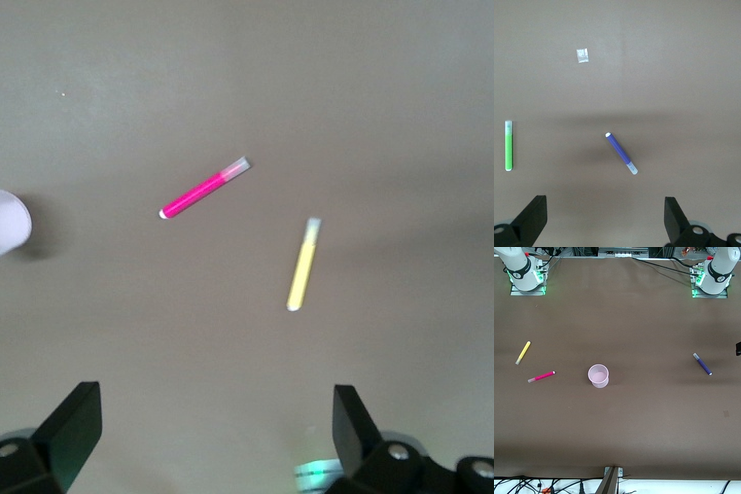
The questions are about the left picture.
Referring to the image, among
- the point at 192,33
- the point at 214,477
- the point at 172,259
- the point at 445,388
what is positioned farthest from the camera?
the point at 214,477

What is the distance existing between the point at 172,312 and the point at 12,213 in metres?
0.25

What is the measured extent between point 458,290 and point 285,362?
0.867 ft

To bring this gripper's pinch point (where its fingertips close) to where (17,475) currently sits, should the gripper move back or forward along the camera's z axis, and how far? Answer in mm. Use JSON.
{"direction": "back", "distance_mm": 67}

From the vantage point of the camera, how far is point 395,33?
452mm

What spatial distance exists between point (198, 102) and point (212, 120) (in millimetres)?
28

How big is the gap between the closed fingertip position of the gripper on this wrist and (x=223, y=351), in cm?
44.4

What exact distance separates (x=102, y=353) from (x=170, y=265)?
0.19 metres

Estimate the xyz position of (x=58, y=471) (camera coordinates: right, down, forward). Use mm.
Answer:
(-56, 66, 116)

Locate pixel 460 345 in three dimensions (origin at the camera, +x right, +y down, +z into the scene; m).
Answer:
(0.308, 0.142, 0.569)

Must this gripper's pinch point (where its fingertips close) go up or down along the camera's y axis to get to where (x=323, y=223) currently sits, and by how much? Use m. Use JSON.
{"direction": "up", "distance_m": 0.091}

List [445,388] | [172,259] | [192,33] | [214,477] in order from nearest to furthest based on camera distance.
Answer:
[192,33], [172,259], [445,388], [214,477]

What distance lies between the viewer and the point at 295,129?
1.610 feet

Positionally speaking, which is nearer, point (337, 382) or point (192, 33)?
point (192, 33)

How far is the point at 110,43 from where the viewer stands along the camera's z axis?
18.63 inches

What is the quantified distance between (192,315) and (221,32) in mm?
372

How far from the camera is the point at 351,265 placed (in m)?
0.54

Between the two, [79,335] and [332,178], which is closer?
[332,178]

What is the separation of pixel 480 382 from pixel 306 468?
30.9cm

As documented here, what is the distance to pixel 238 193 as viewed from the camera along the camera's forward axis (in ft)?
1.71

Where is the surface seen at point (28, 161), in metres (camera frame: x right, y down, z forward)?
(-0.289, -0.114, 0.523)

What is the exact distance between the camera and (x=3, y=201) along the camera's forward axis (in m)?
0.52

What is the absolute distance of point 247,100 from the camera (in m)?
0.48

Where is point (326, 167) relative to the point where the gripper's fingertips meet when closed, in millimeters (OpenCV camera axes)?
(110, -161, 339)

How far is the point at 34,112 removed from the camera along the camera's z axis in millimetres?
503

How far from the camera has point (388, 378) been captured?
0.59 m

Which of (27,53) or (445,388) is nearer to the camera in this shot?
(27,53)
